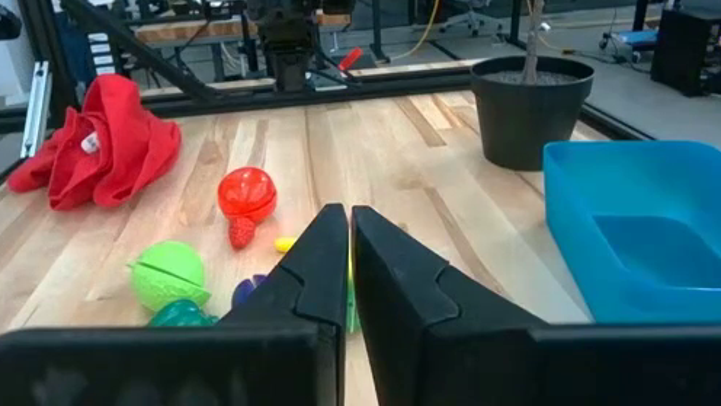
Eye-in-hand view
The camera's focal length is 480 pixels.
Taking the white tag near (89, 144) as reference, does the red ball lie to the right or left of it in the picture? Right
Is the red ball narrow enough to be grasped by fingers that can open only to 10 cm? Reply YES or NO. YES
